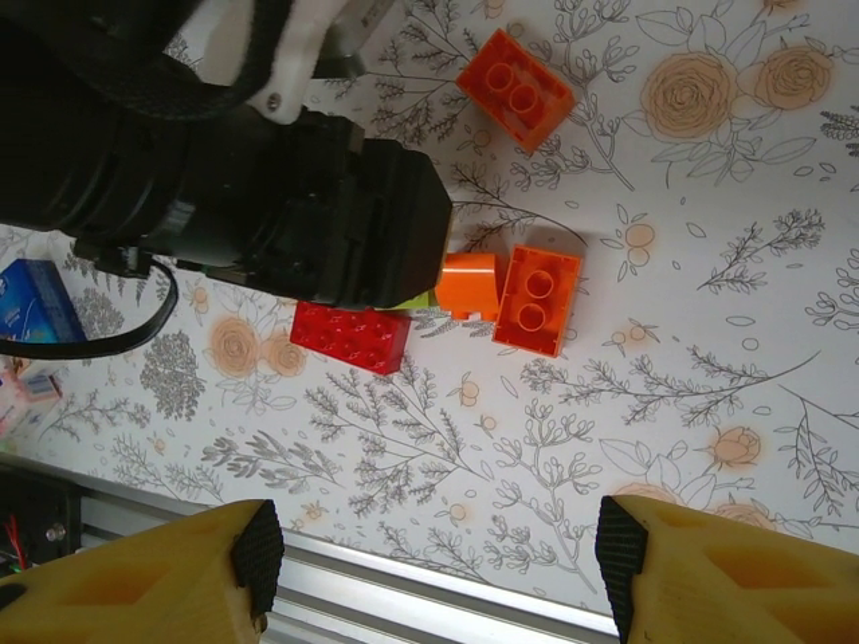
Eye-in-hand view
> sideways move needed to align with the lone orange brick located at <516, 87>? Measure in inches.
right 1.5
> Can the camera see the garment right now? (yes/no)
No
